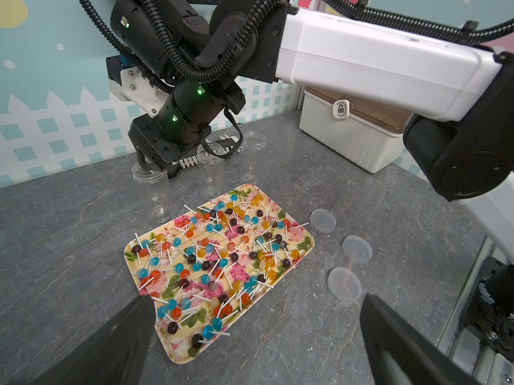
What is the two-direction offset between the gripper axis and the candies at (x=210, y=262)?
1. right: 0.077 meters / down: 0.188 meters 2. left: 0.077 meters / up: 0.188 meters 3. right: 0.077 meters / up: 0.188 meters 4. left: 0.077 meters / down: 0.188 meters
4

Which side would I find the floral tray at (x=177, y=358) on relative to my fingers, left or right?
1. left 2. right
1

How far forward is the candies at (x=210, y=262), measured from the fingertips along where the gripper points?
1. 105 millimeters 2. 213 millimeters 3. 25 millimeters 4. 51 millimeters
2

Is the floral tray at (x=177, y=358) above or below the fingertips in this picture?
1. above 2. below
2

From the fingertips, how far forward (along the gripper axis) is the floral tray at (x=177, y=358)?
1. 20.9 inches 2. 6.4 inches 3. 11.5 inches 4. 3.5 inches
4

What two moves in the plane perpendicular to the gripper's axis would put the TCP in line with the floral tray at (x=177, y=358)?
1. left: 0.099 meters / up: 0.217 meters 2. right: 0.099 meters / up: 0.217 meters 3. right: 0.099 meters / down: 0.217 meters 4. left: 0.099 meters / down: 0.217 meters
4

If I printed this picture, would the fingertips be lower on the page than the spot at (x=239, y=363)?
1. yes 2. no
2

